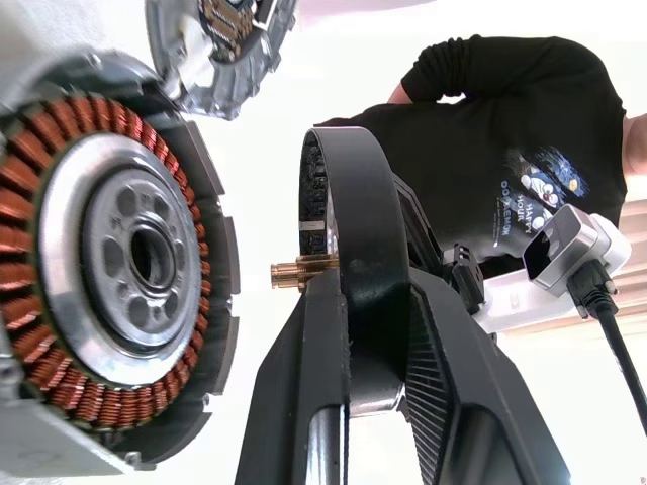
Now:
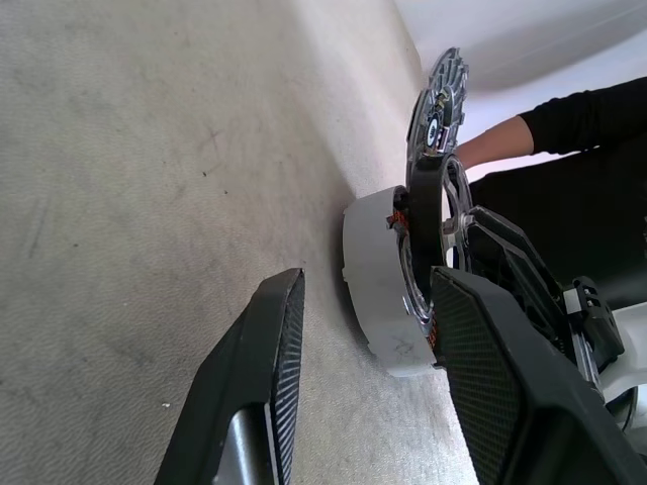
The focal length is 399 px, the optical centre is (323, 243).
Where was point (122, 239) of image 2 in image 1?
out of view
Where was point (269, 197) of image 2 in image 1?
out of view
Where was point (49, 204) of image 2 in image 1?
out of view
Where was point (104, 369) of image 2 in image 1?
out of view
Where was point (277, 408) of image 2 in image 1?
on the gripper
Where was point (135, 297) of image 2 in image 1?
out of view
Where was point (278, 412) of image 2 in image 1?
on the gripper
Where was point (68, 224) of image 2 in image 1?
out of view
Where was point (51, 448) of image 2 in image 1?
out of view
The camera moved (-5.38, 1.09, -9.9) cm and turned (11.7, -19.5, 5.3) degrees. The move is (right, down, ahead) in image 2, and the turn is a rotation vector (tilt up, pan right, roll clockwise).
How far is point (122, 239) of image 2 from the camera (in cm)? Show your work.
Same point in image 1: out of view, so can't triangulate
Estimated depth: about 8.3 cm
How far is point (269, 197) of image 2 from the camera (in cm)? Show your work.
Same point in image 1: out of view, so can't triangulate
Estimated depth: about 14.1 cm
